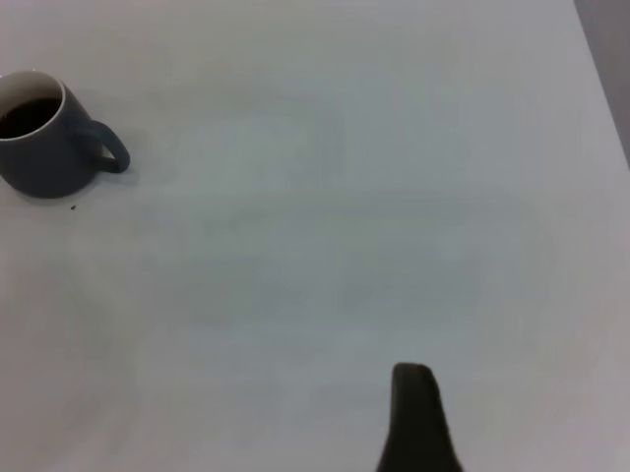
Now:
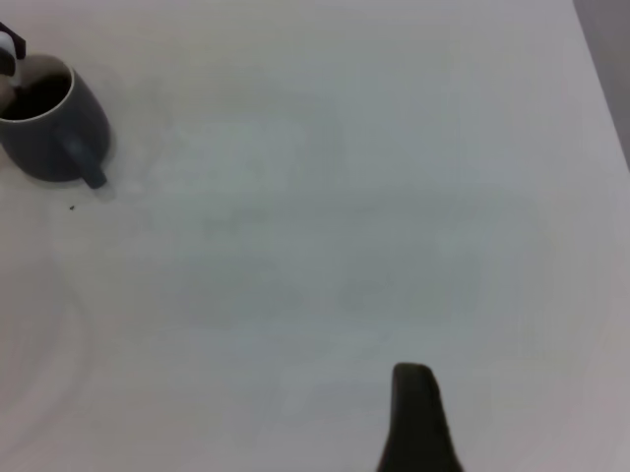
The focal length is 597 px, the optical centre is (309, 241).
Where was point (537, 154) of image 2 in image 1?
[538, 156]
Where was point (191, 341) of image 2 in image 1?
[192, 342]
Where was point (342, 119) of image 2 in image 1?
[342, 120]
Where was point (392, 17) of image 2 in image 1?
[392, 18]
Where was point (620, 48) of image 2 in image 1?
[621, 50]
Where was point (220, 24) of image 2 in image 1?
[221, 25]
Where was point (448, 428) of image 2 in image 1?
[448, 429]
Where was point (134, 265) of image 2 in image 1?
[135, 266]
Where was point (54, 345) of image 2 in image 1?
[55, 346]
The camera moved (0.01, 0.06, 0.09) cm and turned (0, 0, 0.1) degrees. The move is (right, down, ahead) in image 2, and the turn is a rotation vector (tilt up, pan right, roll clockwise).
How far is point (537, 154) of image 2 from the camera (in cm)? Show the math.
In image 1: (538, 156)
Lens distortion: small
With the camera's turn undone = (538, 156) rotated by (0, 0, -0.1) degrees = (538, 156)
Disparity in y = 156 − 154 = 2 px, too small to triangulate
Depth by eye ≈ 58.5 cm
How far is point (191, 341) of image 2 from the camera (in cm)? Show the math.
In image 1: (192, 342)
Lens distortion: small
With the camera's turn undone = (192, 342) rotated by (0, 0, -0.1) degrees = (192, 342)
Disparity in x = 192 − 191 = 1 px, too small to triangulate
Depth by eye ≈ 49.3 cm
